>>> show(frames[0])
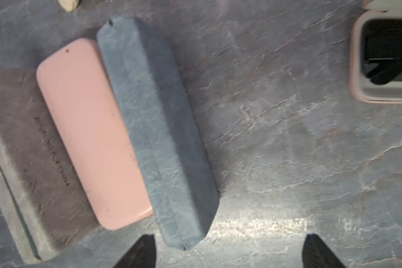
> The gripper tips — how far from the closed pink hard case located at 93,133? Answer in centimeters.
Approximately 17.2 cm.
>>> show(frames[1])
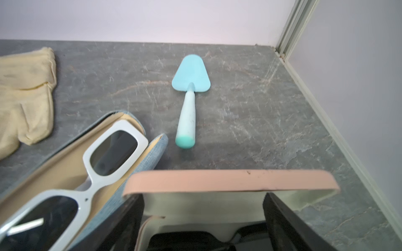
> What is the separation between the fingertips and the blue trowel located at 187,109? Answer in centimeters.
Estimated at 14.0 cm.
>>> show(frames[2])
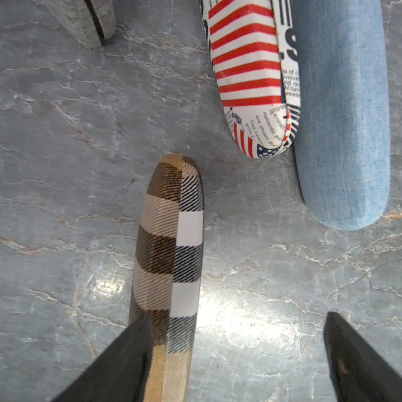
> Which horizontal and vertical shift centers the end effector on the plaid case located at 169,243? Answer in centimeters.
Correction is 3.0 cm left and 2.2 cm up.
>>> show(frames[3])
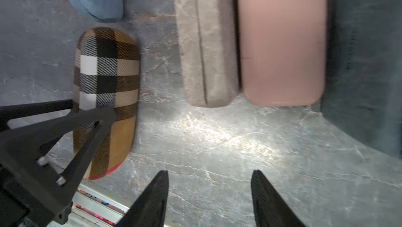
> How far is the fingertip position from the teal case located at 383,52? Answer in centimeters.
The fingertips are 13.1 cm from the teal case located at 383,52.
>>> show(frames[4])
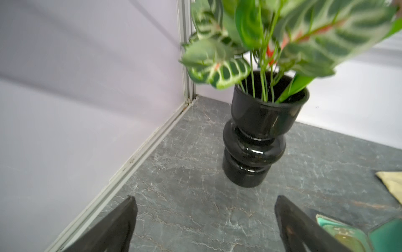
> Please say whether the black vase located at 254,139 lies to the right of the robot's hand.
Yes
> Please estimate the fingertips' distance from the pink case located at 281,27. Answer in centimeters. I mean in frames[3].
12.0 cm from the fingertips.
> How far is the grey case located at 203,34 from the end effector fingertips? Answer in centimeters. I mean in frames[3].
About 8.8 cm straight-line.
